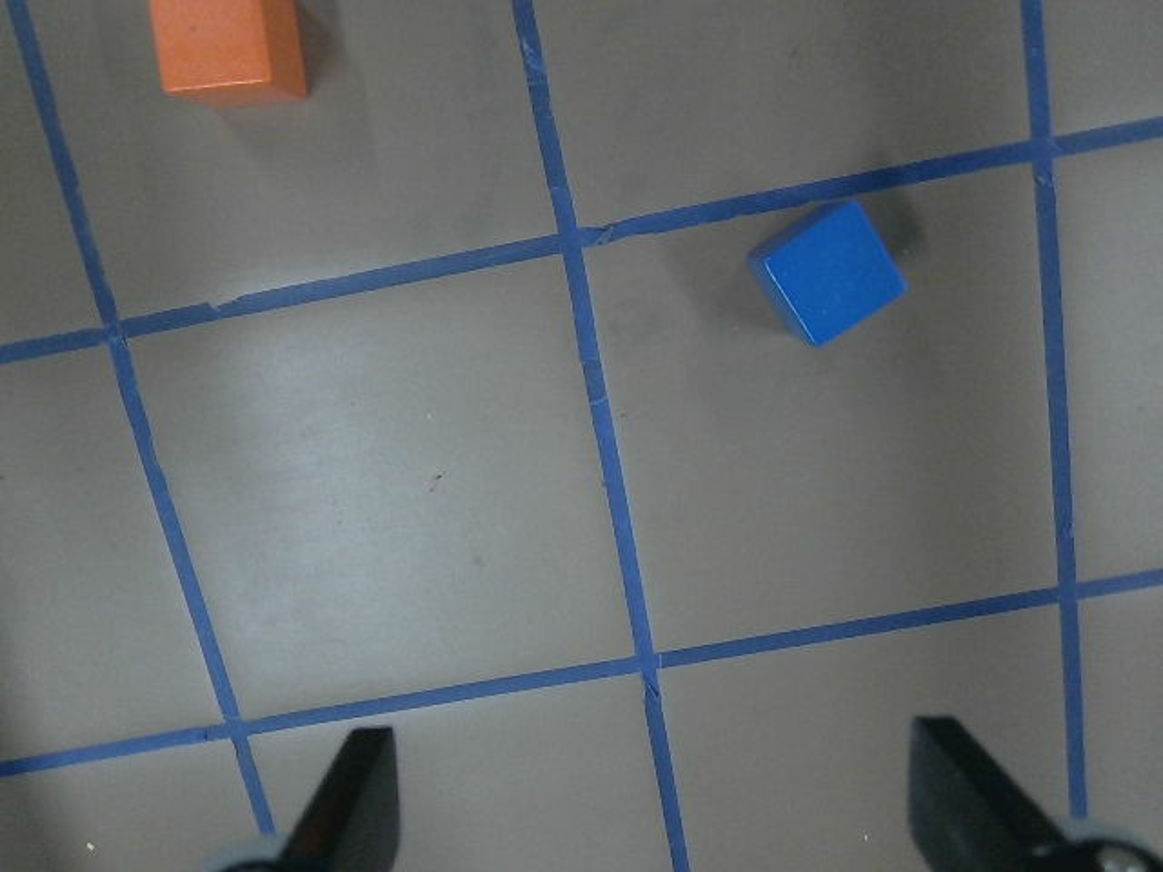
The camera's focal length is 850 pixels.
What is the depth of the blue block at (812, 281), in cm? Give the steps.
True size ≈ 5.4 cm
Opposite edges: (775, 305), (880, 239)
Size in pixels = √((880 − 775)² + (305 − 239)²) = 124 px
Depth = focal length × true size / size in pixels = 850 × 5.4 / 124 = 37.0 cm
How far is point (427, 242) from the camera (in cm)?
43.2
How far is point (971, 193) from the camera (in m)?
0.422
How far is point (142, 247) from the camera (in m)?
0.436
